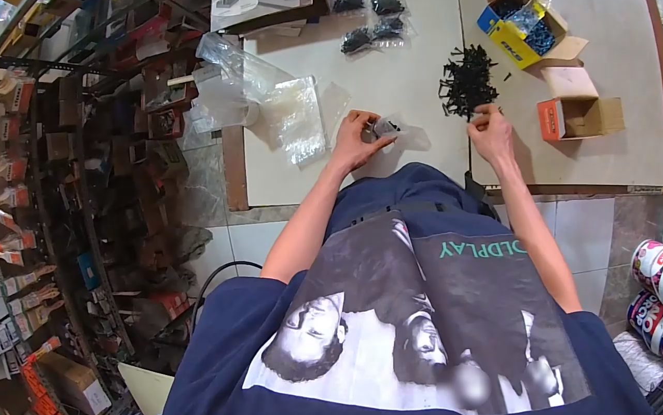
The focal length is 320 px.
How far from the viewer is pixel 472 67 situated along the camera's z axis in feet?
1.828

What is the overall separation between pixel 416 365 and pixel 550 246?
323 mm

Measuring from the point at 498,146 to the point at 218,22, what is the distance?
574mm

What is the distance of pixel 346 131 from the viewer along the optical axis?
22.39 inches

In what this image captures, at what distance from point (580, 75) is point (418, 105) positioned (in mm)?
358

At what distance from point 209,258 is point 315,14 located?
1349 mm

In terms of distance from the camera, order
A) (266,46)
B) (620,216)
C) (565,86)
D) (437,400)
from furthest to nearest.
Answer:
(620,216) → (266,46) → (565,86) → (437,400)

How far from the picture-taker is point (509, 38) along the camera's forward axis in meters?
0.481

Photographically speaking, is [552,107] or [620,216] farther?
[620,216]

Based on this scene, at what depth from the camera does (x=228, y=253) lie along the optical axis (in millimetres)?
1555

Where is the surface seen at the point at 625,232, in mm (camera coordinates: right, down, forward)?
(1587, 116, 1187)

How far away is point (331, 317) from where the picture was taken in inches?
8.86

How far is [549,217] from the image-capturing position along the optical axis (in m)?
1.274

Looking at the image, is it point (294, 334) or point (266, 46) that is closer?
point (294, 334)

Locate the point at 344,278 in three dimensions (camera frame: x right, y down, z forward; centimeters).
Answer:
(1.0, 5.9, 26.2)

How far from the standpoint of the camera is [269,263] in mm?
406

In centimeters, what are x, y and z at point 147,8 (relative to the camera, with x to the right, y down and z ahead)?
(-81.7, -83.2, 98.8)

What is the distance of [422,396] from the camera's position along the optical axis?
154 millimetres

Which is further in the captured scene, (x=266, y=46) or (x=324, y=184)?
(x=266, y=46)

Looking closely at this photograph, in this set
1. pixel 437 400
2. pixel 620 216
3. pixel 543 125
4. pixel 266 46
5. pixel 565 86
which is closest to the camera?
pixel 437 400

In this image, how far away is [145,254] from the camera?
1544mm

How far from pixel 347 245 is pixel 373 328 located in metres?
0.102

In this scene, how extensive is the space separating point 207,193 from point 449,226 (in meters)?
1.463
